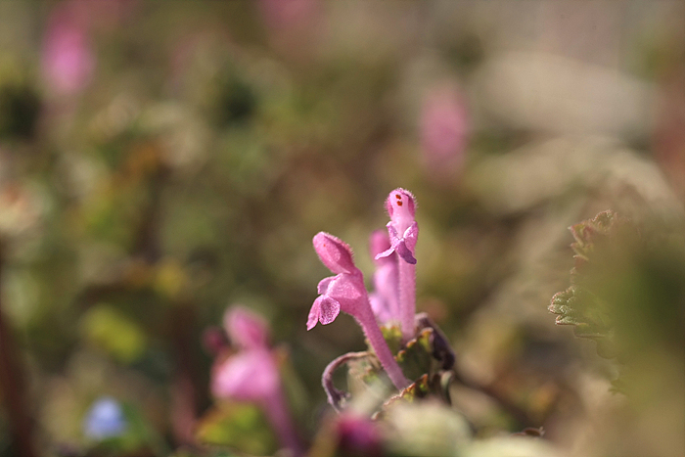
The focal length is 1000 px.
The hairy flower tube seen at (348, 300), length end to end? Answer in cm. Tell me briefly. The estimate for the length of the hairy flower tube seen at (348, 300) is 1.6 centimetres.
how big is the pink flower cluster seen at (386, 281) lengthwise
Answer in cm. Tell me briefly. The estimated length of the pink flower cluster seen at (386, 281) is 1.8 centimetres.
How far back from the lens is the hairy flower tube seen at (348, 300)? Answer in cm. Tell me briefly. The hairy flower tube seen at (348, 300) lies at roughly 9.1 centimetres from the camera.
